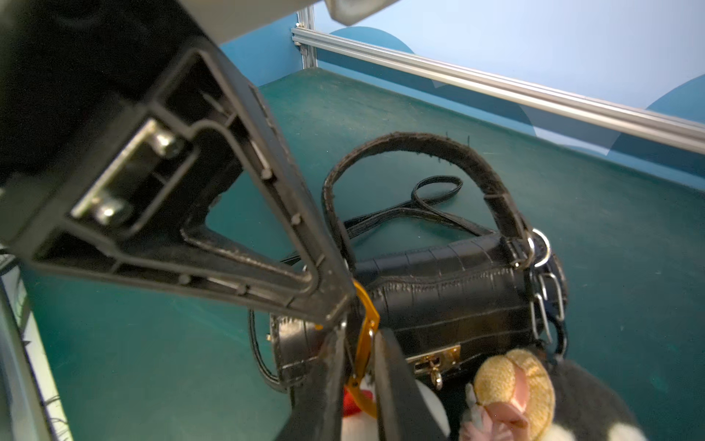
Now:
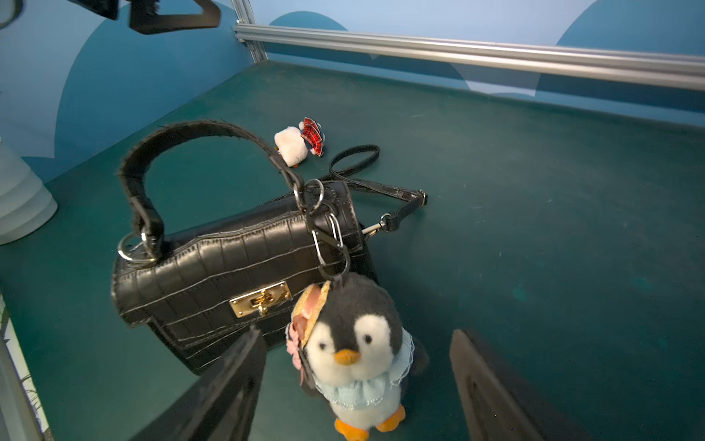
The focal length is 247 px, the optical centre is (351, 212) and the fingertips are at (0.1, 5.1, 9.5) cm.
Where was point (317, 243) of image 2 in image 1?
[532, 310]
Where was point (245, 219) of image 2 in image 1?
[439, 264]
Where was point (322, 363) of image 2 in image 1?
out of view
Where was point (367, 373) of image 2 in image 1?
out of view
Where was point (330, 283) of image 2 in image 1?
[542, 364]
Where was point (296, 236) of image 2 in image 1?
[501, 294]
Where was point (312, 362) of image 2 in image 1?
out of view
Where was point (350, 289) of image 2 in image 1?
[576, 380]
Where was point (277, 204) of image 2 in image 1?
[468, 249]
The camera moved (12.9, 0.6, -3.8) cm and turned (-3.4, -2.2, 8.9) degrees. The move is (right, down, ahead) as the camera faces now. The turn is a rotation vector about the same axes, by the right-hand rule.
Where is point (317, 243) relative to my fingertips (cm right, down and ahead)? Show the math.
Same point in image 1: (532, 310)
Lens distortion: small
Without the rotation = (532, 310) rotated by (3.4, 2.2, -8.9) degrees = (556, 266)
Disparity in x = 556 - 317 = 239 px
Pixels from centre = 556 - 351 = 205 px
Depth = (focal length * move right - pixels from centre * move ahead) / disparity = (247 * 12.9 - 205 * (-3.8)) / 239 = (3186.3 - (-779)) / 239 = 3965.3 / 239 = 16.6 cm
Right of the camera = (x - centre x) * depth / focal length = (317 - 351) * 16.6 / 247 = -2.3 cm
Down from the camera = (y - centre y) * depth / focal length = (243 - 212) * 16.6 / 247 = 2.1 cm
Offset = (right, down, depth) - fingertips = (-2.3, 2.1, 16.6) - (0.1, 5.1, 9.5) = (-2.4, -3.0, 7.1) cm
Is that point where the fingertips would close? no
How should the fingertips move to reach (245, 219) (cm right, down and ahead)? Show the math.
Same point in image 1: (439, 264)
Lens distortion: small
Without the rotation = (439, 264) rotated by (3.4, 2.2, -8.9) degrees = (455, 235)
Disparity in x = 455 - 245 = 210 px
Pixels from centre = 455 - 351 = 104 px
Depth = (focal length * move right - pixels from centre * move ahead) / disparity = (247 * 12.9 - 104 * (-3.8)) / 210 = (3186.3 - (-395.2)) / 210 = 3581.5 / 210 = 17.1 cm
Right of the camera = (x - centre x) * depth / focal length = (245 - 351) * 17.1 / 247 = -7.3 cm
Down from the camera = (y - centre y) * depth / focal length = (219 - 212) * 17.1 / 247 = 0.5 cm
Offset = (right, down, depth) - fingertips = (-7.3, 0.5, 17.1) - (0.1, 5.1, 9.5) = (-7.4, -4.6, 7.6) cm
Is that point where the fingertips would close? no
